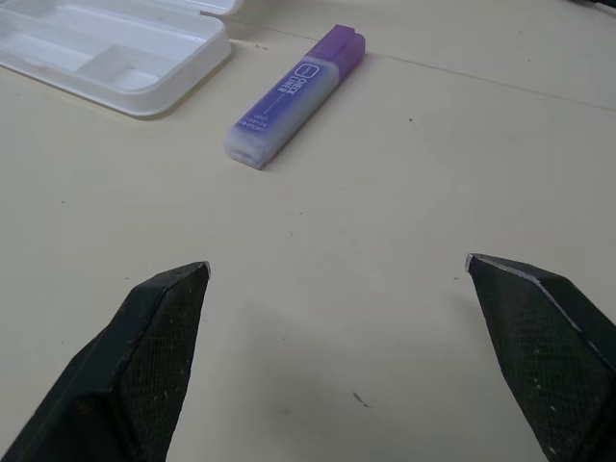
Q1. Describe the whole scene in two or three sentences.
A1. Two dark, textured gripper fingers reach in from the lower corners, open and with nothing between them. Beyond them, a purple marker or highlighter lies on a pale surface, with an open white plastic case with compartments at the upper left. The surface has a thin seam and a few small dark specks and marks.

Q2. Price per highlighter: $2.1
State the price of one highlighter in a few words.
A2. $2.1 per highlighter

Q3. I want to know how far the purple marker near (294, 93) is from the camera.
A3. 0.205 metres

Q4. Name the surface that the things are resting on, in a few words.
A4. A pale cream tabletop

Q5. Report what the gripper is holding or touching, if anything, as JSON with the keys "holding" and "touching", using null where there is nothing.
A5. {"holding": null, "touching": null}

